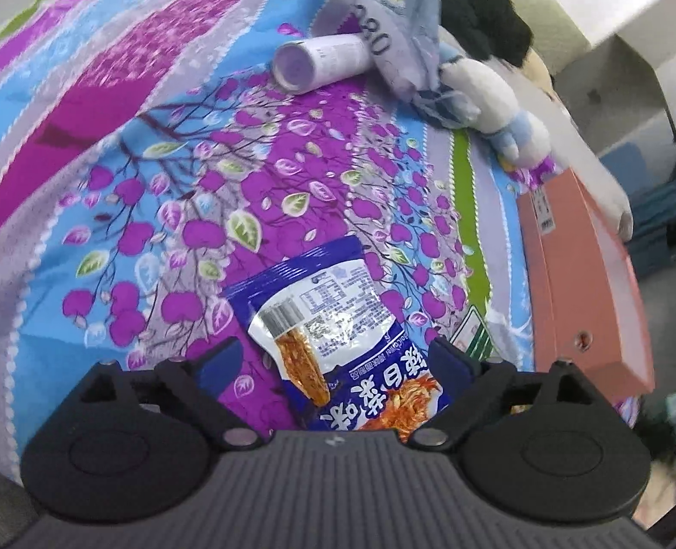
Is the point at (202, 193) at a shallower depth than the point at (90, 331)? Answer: No.
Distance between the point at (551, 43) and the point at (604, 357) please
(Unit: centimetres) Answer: 206 centimeters.
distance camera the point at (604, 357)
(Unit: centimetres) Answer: 25 centimeters.
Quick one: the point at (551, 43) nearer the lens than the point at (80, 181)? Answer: No.
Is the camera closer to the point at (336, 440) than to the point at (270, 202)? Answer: Yes.
